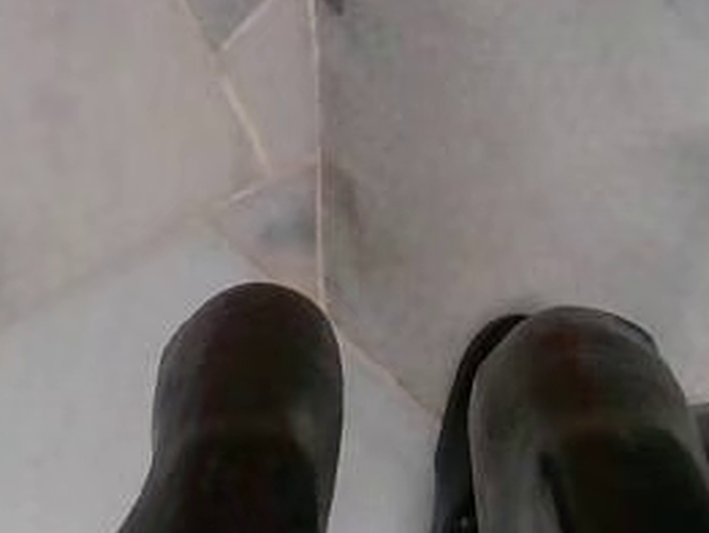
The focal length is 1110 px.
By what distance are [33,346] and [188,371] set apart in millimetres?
569

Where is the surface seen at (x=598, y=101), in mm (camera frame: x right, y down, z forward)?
(139, -93, 639)

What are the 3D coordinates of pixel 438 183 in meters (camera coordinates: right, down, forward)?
(0.048, -0.046, 0.637)

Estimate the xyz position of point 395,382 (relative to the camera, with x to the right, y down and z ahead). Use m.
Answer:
(0.023, 0.067, 0.634)

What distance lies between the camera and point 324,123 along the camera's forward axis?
0.637 metres

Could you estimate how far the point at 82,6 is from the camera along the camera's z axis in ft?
2.090

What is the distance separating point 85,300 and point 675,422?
0.582 metres

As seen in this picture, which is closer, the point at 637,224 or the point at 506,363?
the point at 506,363

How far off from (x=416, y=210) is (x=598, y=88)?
0.409 feet

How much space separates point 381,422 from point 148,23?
0.869 ft

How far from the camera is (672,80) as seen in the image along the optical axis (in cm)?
64.0

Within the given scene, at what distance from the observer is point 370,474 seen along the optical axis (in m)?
0.634

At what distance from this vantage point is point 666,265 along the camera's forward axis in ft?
2.092

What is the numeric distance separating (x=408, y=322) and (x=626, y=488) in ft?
1.852

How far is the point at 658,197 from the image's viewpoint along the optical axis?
0.639m

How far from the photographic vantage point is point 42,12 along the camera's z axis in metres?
0.637

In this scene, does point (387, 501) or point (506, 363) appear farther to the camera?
point (387, 501)

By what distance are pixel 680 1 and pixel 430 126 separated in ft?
0.521

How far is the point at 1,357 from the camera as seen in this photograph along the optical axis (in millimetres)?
633

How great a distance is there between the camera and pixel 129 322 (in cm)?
63.4
